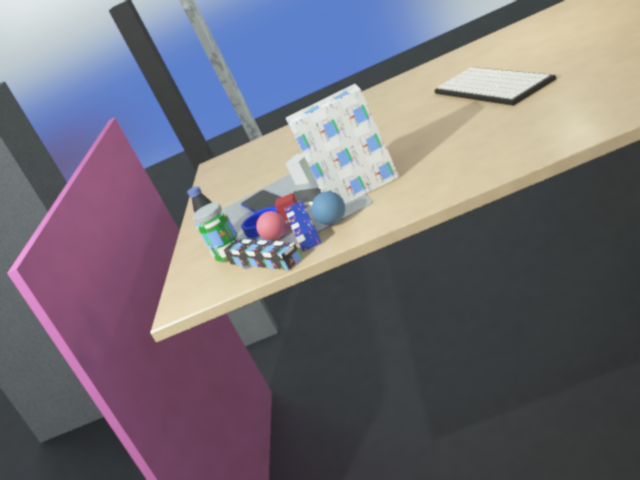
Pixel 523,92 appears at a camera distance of 6.6 ft.
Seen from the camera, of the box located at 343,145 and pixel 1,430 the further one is pixel 1,430.
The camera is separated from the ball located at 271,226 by 6.2 ft.
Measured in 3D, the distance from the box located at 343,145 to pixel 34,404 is 7.0 ft.
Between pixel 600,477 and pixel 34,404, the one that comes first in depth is pixel 600,477.
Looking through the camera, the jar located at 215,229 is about 6.2 ft away.
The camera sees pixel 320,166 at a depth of 6.2 ft.
